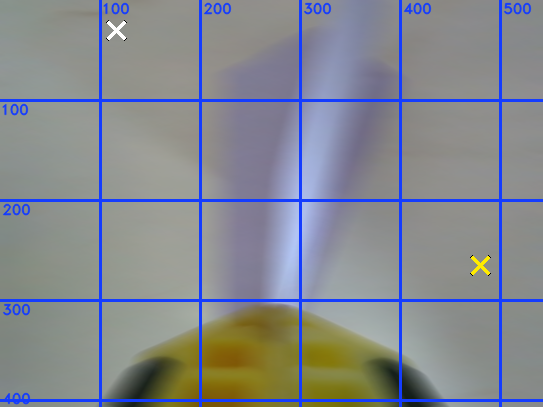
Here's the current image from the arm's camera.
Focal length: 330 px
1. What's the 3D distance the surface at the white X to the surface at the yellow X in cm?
The vector from the surface at the white X to the surface at the yellow X has a length of 22.3 cm.
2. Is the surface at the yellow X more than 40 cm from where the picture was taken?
Nope
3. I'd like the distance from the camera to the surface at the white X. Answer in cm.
The estimated depth of the surface at the white X from the camera is 17.7 cm.
